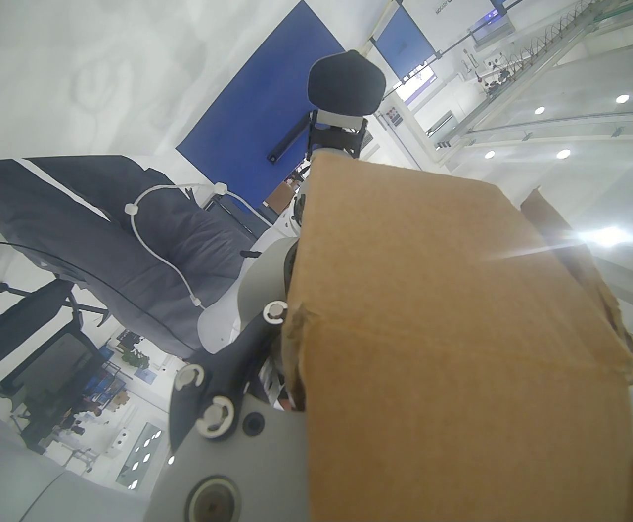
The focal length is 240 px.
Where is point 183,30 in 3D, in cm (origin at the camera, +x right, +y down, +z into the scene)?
(-13.6, -25.2, 24.0)

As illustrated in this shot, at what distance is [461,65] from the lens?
4818mm

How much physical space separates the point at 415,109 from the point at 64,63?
6.800m

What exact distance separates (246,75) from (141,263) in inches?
19.11

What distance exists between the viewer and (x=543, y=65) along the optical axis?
374.3 centimetres

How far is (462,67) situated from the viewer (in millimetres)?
4830

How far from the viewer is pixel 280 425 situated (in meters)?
0.056

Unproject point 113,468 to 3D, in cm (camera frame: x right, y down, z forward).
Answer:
(-362.7, 388.3, 400.0)

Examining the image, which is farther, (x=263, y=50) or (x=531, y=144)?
(x=531, y=144)

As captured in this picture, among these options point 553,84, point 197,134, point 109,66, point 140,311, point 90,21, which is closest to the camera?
point 90,21

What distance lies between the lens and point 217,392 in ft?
0.207

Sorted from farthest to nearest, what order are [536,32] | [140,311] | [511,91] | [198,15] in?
[511,91] > [536,32] > [140,311] > [198,15]

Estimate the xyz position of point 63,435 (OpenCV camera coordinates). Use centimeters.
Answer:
(-440.5, 315.2, 380.2)

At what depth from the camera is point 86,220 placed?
528mm

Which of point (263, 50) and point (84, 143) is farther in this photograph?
point (263, 50)

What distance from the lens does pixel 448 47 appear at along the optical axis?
3.153 metres

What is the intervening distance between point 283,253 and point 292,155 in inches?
19.28

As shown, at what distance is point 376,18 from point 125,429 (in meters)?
8.512

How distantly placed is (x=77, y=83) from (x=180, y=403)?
11.31 inches

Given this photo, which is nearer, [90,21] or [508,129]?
[90,21]

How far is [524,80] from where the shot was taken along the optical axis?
4.136m

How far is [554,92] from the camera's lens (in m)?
3.819

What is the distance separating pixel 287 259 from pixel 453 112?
724.9 cm
